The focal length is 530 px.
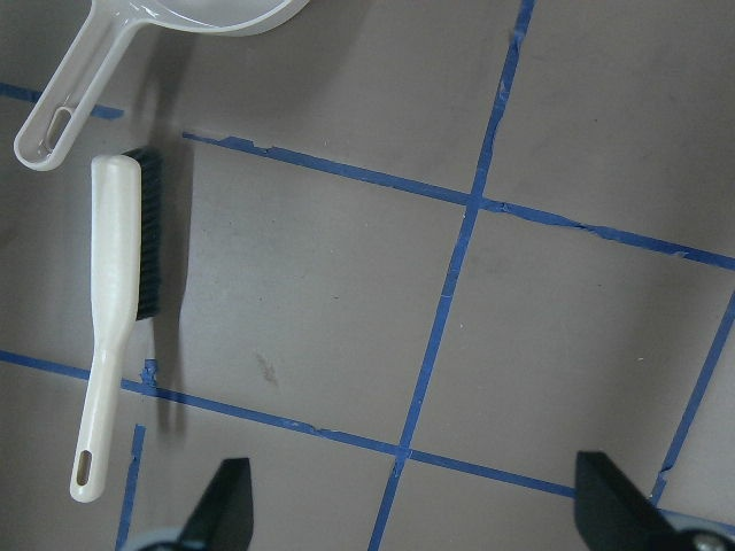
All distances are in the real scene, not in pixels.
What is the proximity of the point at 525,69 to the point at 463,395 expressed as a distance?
0.284 metres

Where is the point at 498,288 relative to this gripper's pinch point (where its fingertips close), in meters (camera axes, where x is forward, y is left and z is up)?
(0.305, -0.101, 0.048)

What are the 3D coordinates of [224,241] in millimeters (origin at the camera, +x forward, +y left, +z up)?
(467, 126, 31)

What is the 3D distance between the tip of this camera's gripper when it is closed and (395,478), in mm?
374

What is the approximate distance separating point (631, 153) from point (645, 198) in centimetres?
4.0

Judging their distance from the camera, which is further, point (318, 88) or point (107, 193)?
point (318, 88)

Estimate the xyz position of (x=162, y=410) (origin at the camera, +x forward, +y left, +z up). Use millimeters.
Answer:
(503, 195, -126)

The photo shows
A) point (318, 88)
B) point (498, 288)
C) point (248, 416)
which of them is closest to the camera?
point (318, 88)

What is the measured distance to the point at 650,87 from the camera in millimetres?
424

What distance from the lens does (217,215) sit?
46.2 centimetres

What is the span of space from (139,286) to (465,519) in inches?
14.75

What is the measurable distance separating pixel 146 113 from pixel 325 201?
0.545 feet

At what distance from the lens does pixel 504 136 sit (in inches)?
17.22

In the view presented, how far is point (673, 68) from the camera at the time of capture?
420 millimetres

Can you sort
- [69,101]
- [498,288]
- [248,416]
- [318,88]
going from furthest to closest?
[248,416]
[498,288]
[318,88]
[69,101]

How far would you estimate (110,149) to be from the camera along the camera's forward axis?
45.3cm

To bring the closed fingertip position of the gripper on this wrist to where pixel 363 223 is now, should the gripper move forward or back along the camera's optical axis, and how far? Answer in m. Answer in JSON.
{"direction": "forward", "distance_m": 0.298}

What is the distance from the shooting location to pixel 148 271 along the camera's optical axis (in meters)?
0.469

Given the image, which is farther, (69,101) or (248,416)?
(248,416)

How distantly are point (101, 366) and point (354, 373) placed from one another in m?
0.211

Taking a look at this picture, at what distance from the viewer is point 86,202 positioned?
18.23 inches

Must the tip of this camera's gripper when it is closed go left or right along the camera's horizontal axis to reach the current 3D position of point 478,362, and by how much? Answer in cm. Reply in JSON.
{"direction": "right", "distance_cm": 8.6}

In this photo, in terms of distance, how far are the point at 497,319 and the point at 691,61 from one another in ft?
0.843

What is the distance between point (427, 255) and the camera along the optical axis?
18.18 inches

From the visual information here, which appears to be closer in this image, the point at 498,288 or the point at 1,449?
the point at 498,288

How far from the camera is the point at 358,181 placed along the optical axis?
1.478ft

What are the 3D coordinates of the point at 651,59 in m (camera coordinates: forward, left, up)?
(0.420, -0.223, 0.172)
